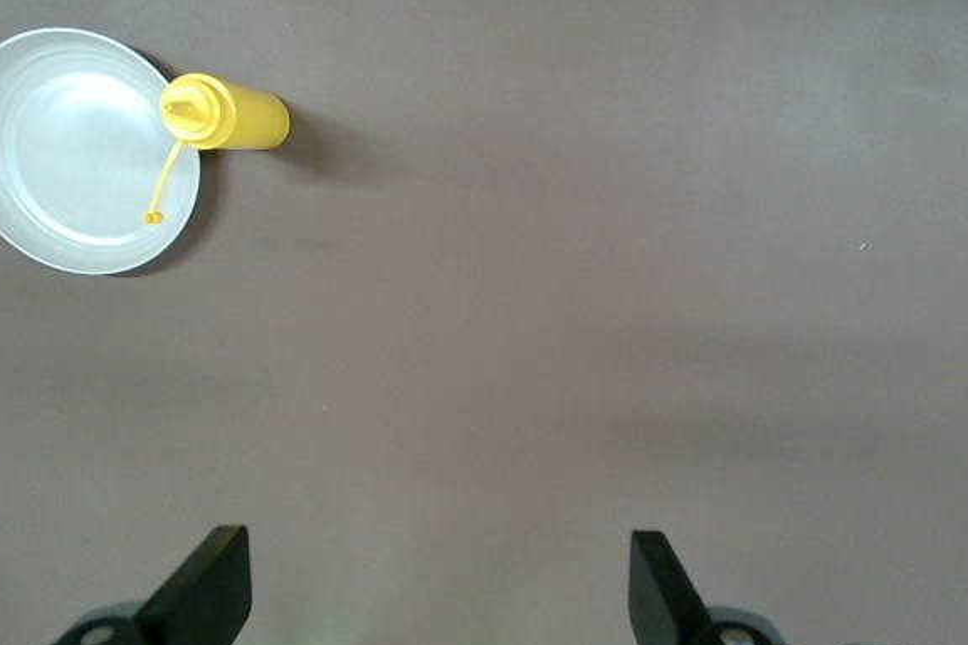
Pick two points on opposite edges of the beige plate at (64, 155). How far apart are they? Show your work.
True size ≈ 19.8 cm
Edge pixels: (21, 34), (125, 269)
Apparent size = √((125 − 21)² + (269 − 34)²) = 257 px
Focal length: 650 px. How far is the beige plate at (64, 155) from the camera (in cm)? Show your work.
Depth = focal length × true size ÷ apparent size = 650 × 19.8 ÷ 257 = 50.1 cm
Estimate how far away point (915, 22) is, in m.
0.538
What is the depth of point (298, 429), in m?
0.617
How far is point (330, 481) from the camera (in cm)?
63.0
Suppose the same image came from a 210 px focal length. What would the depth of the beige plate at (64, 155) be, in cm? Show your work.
Depth = focal length × true size ÷ apparent size = 210 × 19.8 ÷ 257 = 16.2 cm
